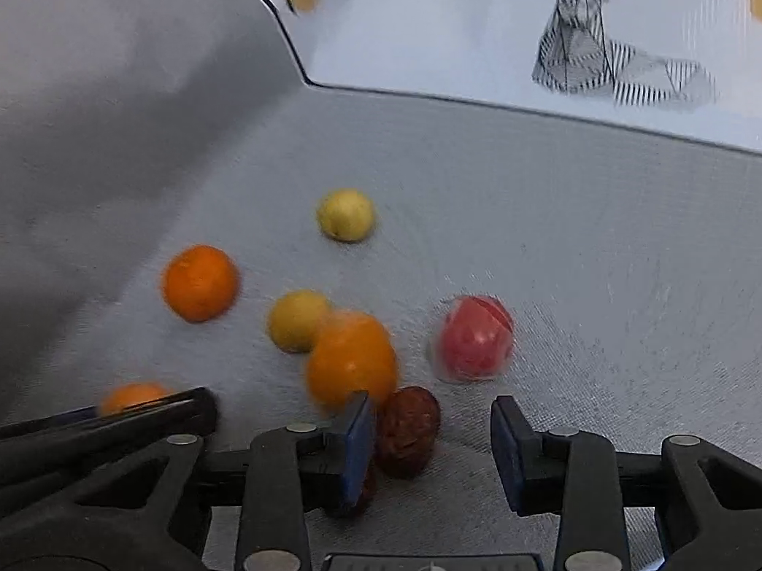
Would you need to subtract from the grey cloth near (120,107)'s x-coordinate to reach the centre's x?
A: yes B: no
B

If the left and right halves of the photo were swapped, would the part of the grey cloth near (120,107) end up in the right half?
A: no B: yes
B

